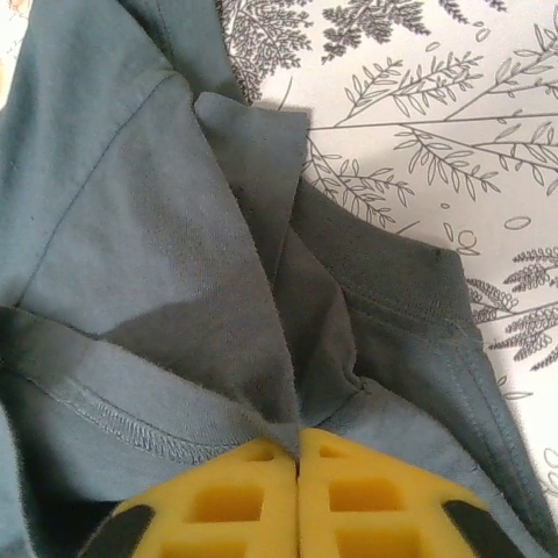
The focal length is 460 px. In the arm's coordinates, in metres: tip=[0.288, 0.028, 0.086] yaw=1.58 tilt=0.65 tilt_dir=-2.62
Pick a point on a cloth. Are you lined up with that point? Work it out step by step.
Cloth: at (145, 301)
Where the gripper would land if lowered straight down: (356, 407)
Offset right in the picture ≈ -0.073 m
Offset up in the picture ≈ 0.037 m
Picture right, in the arm's axes = (cos(yaw), sin(yaw)) = (cos(1.58), sin(1.58)) = (-0.009, 1.000)
Picture up, in the arm's axes = (-sin(yaw), cos(yaw)) = (-1.000, -0.009)
Move = offset right × picture right + offset up × picture up = -0.073 × (-0.009, 1.000) + 0.037 × (-1.000, -0.009) = (-0.036, -0.073) m
New position = tip + move = (0.288, 0.028) + (-0.036, -0.073) = (0.252, -0.045) m
Distance to move = √((-0.036)² + (-0.073)²) = 0.081 m
Lined up (within 0.02 m)? 0.081 ≥ 0.02, so no
